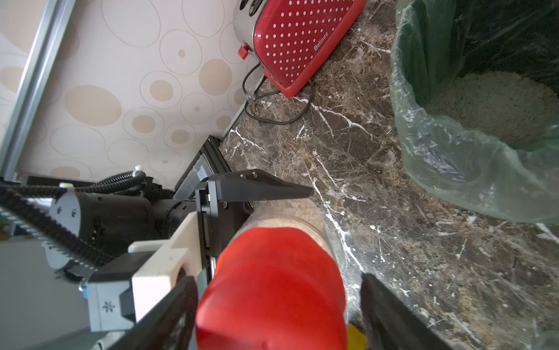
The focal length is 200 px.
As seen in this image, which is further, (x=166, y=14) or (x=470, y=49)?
(x=166, y=14)

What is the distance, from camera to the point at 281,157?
54.0cm

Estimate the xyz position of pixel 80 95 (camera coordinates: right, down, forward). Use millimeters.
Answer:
(-467, -171, 461)

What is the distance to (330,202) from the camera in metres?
0.445

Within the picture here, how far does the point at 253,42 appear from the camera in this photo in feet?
1.371

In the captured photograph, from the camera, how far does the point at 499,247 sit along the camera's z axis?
0.294 metres

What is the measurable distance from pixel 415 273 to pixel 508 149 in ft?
0.962

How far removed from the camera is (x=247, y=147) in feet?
2.024

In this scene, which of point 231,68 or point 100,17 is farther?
point 231,68

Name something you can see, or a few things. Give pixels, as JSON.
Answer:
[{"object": "red lid", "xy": [271, 282]}]

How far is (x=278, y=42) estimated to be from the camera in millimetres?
424

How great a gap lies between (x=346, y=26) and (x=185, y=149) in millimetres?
611

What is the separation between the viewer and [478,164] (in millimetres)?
143

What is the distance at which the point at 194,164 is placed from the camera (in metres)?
0.753

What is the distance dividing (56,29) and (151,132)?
27.9cm

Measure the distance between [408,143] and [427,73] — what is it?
0.492 feet

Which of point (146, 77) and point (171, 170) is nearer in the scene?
point (146, 77)

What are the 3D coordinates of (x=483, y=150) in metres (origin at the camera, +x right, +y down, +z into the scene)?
(0.143, -0.015, 0.136)
